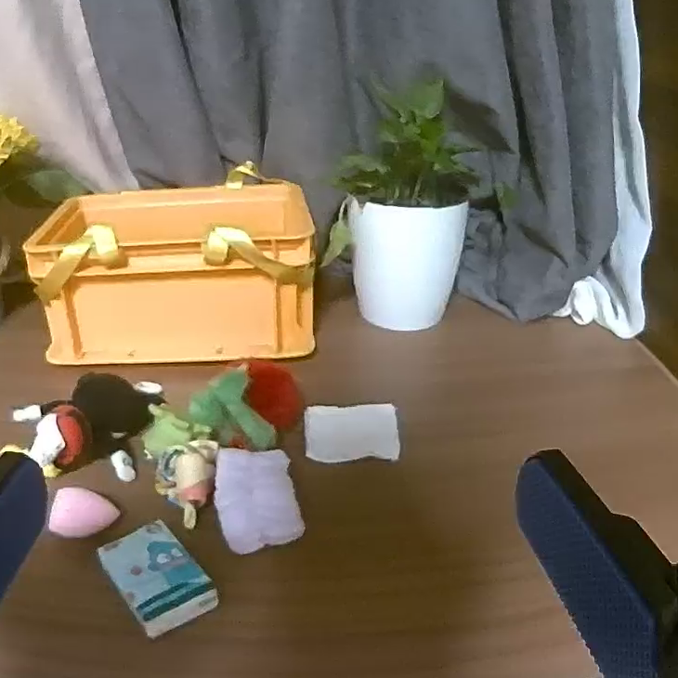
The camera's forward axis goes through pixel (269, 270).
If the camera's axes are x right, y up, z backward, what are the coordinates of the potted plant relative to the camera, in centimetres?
(13.1, 4.5, -58.8)

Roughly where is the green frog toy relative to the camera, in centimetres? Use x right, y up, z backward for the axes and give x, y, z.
(-9.0, -12.0, -44.8)

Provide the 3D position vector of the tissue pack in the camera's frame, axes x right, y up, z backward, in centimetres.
(-7.6, -18.1, -31.6)

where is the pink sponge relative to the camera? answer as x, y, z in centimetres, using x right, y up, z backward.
(-14.3, -16.4, -37.0)

